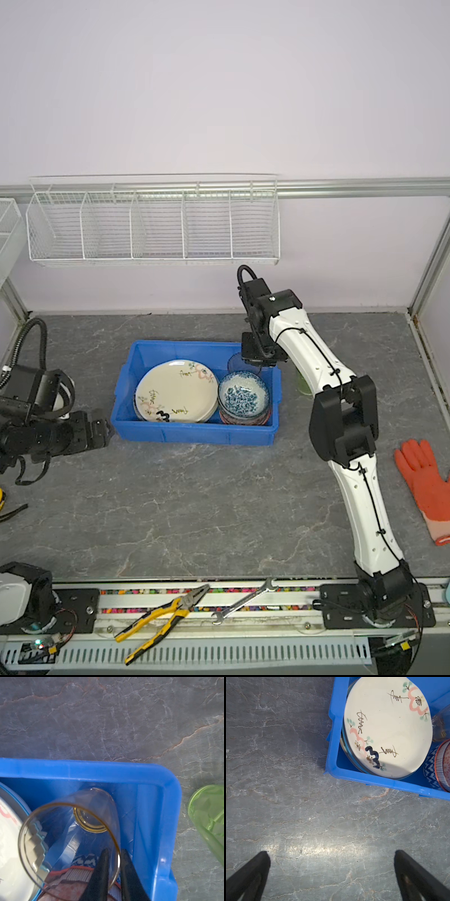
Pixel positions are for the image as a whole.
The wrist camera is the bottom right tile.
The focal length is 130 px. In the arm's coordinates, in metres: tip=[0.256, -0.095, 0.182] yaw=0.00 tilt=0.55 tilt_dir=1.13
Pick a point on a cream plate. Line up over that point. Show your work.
Cream plate: pixel (388, 727)
Where the gripper would land: (306, 815)
Offset right in the image ~ 0.165 m
Offset up in the image ~ 0.171 m
Image right, in the arm's axes = (cos(yaw), sin(yaw)) = (cos(0.00), sin(0.00)) = (1.000, 0.000)
Image up, in the arm's axes = (-sin(yaw), cos(yaw)) = (0.000, 1.000)
Move = offset right * image right + offset up * image up = 0.165 * (1.000, 0.000) + 0.171 * (0.000, 1.000) = (0.165, 0.171) m
New position = tip + move = (0.256, -0.095) + (0.165, 0.171) = (0.421, 0.076) m
Length of the move = sqrt(0.165**2 + 0.171**2) = 0.238 m
Lined up to begin with (within 0.02 m)? 0.238 >= 0.02, so no
